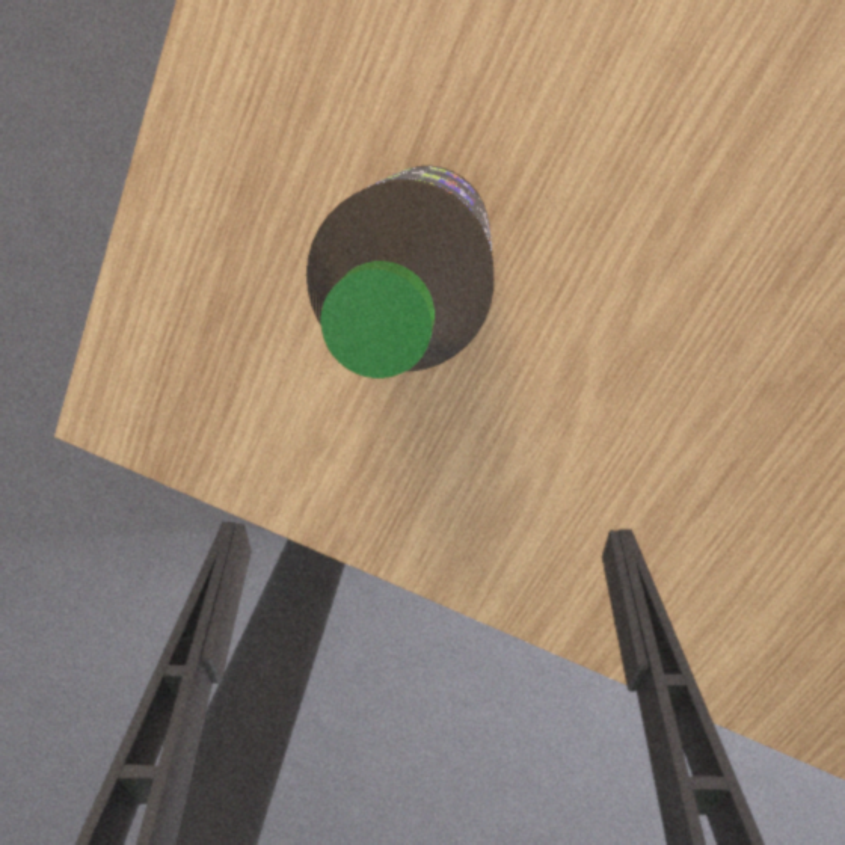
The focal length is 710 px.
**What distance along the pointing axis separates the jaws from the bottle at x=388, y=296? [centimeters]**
Roughly 7.8 cm

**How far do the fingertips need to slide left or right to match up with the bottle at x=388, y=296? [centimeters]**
1.1 cm left

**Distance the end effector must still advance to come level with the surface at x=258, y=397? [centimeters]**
Roughly 22.9 cm

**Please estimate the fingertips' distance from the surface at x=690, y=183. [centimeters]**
Roughly 29.7 cm

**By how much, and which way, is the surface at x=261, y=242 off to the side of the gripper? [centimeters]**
9.2 cm left

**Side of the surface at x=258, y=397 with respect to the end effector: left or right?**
Left

